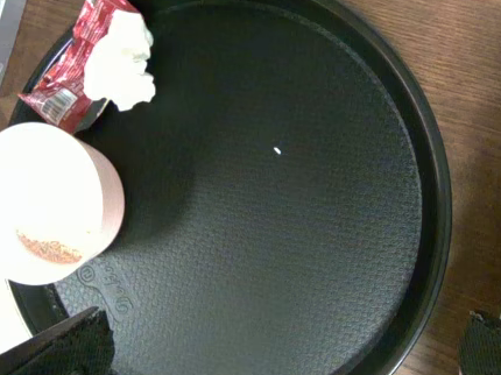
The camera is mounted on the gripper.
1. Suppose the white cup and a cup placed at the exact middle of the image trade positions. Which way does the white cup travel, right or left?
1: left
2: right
2: right
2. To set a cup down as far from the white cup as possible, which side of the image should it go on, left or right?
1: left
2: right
2: right
